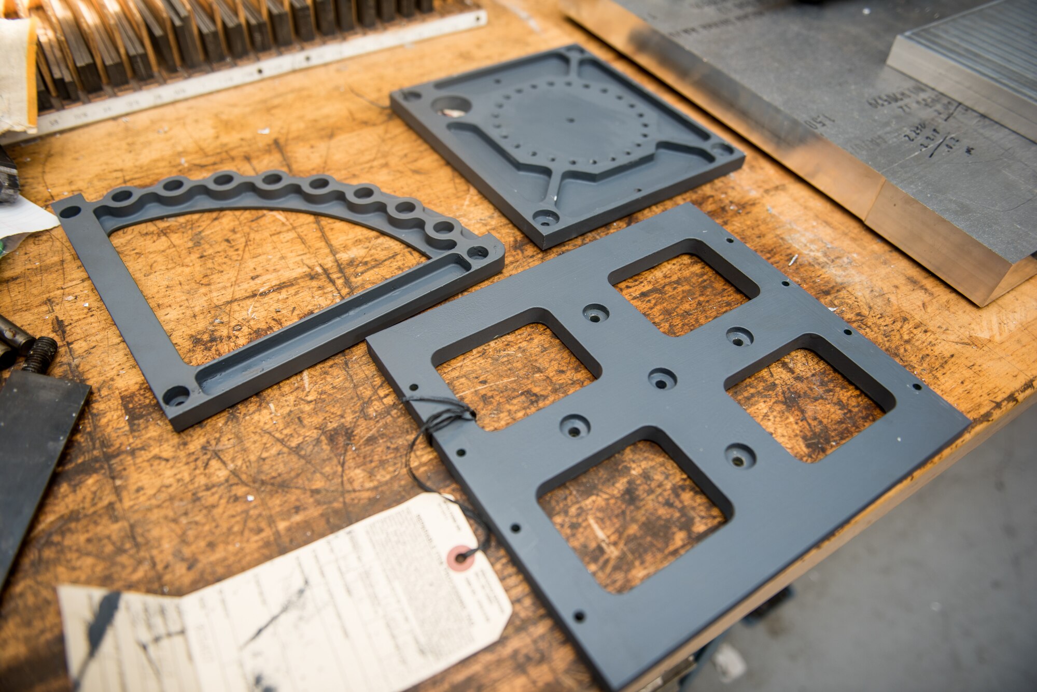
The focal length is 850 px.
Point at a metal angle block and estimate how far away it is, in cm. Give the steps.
Position in the image: (299, 336)
Edges: (97, 292), (502, 258)
Apparent size = √((502 − 97)² + (292 − 258)²) = 406 px
Actual size ≈ 25.3 cm
Distance from the camera = focal length × actual size / apparent size = 850 × 25.3 / 406 = 53.0 cm
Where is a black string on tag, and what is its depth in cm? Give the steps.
Position in the image: (435, 426)
Edges: (429, 397), (473, 554)
Apparent size = √((473 − 429)² + (554 − 397)²) = 163 px
Actual size ≈ 8.9 cm
Distance from the camera = focal length × actual size / apparent size = 850 × 8.9 / 163 = 46.4 cm
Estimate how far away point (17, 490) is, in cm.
43.4
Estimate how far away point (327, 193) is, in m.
0.576
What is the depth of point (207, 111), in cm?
64.9
